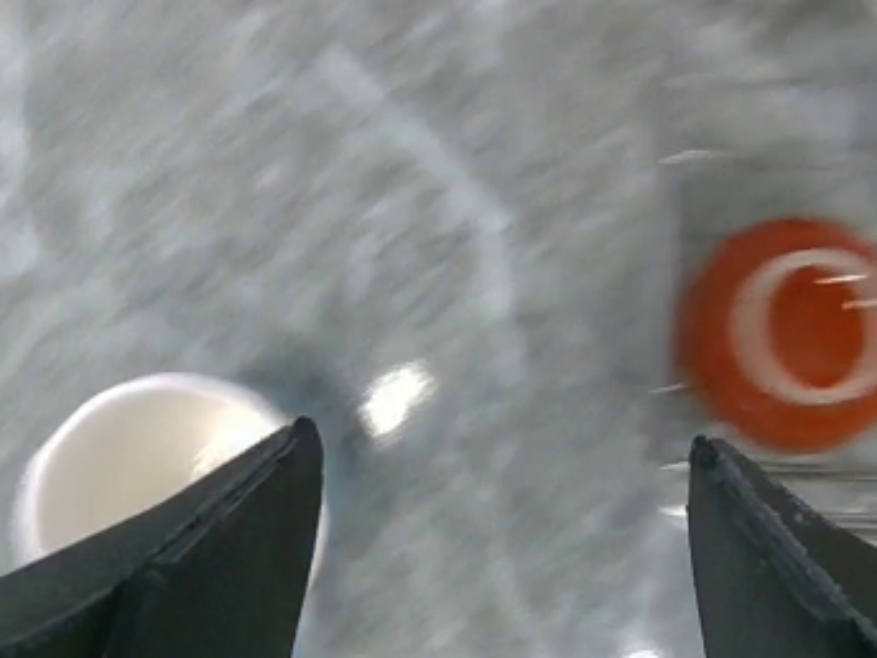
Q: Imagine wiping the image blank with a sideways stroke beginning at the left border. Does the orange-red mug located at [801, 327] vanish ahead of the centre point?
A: no
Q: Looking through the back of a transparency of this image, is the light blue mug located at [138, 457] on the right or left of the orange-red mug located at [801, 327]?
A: right
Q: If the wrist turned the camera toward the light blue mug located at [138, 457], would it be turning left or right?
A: left
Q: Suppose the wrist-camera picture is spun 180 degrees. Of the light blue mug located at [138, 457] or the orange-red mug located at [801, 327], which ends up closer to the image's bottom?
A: the orange-red mug
